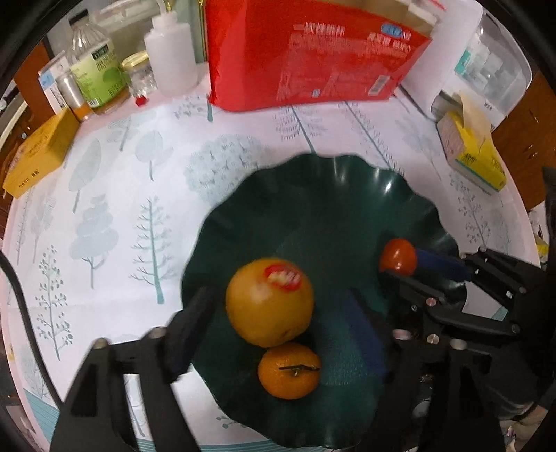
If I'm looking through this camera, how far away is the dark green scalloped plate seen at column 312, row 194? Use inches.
Around 6.8 inches

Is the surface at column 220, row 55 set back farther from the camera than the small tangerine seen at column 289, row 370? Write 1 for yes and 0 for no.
1

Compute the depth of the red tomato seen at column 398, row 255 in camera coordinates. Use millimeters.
Around 145 millimeters

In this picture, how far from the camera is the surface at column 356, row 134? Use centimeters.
Around 22.4 centimeters

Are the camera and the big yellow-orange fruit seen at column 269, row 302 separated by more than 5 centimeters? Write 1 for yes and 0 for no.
1

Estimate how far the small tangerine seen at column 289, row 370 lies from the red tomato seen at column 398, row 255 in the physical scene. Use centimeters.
Around 11.3 centimeters

